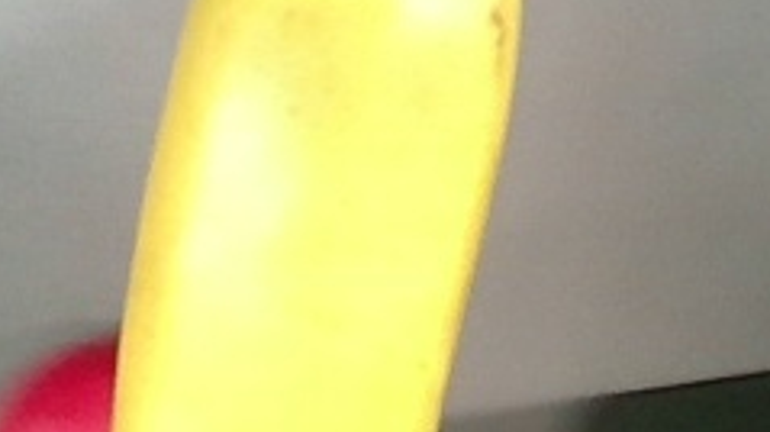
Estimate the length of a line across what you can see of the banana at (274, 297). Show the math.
True size ≈ 3.5 cm
Endpoints: (132, 272), (459, 331)
Size in pixels = √((459 - 132)² + (331 - 272)²) = 332 px
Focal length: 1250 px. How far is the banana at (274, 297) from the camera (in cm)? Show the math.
Depth = focal length × true size / size in pixels = 1250 × 3.5 / 332 = 13.2 cm
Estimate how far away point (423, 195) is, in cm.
12.6
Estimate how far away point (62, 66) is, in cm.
35.4
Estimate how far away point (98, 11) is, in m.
0.35
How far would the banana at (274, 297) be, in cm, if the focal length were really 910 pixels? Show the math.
Depth = focal length × true size / size in pixels = 910 × 3.5 / 332 = 9.6 cm
